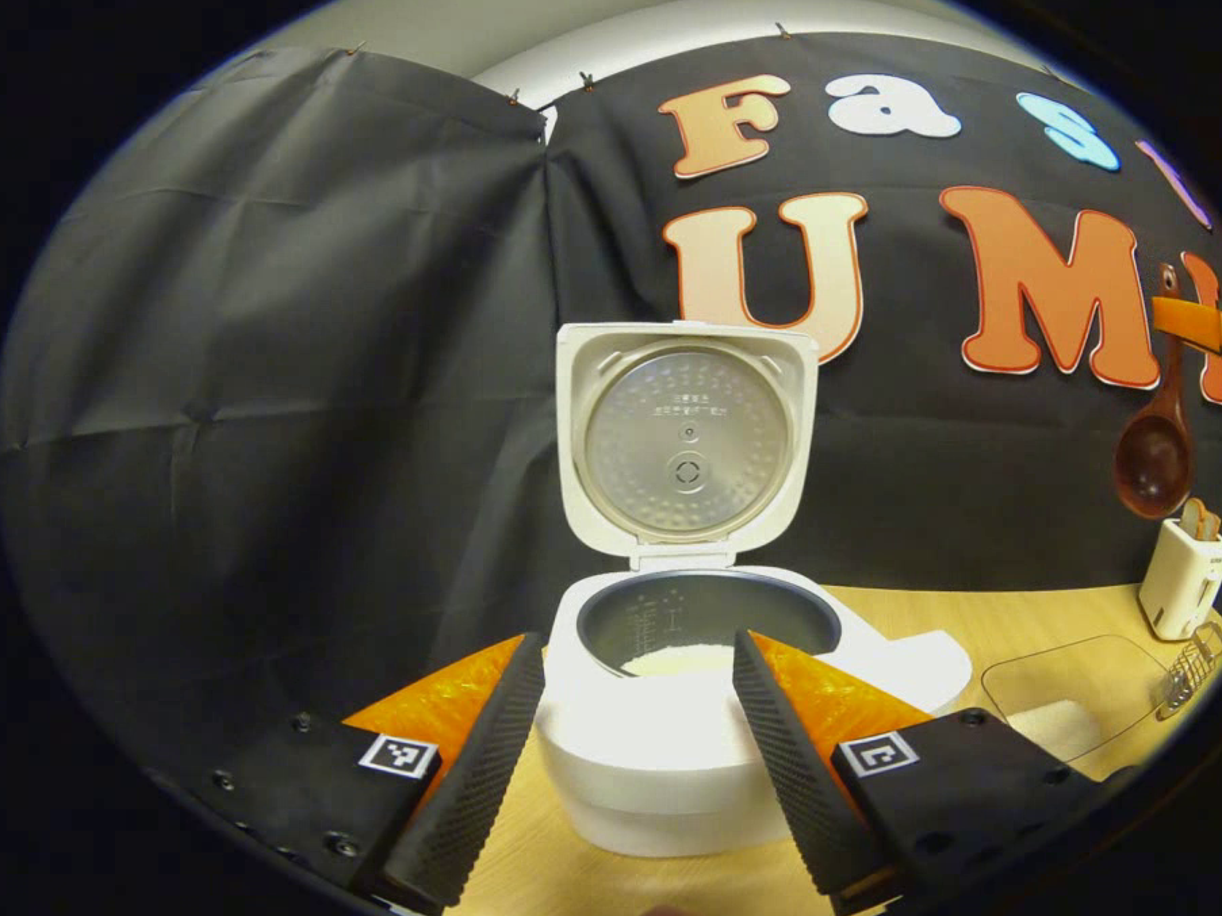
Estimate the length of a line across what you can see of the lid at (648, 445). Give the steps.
Physical size ≈ 23.9 cm
Edge pixels: (558, 445), (808, 445)
Size in the image = 808 - 558 = 250 px
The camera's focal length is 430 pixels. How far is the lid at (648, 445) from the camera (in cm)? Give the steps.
Depth = focal length · physical size / size in the image = 430 · 23.9 / 250 = 41.1 cm
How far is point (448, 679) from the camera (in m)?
0.105
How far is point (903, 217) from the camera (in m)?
0.426
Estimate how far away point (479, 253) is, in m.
0.722
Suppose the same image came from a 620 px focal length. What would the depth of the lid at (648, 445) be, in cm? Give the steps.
Depth = focal length · physical size / size in the image = 620 · 23.9 / 250 = 59.3 cm
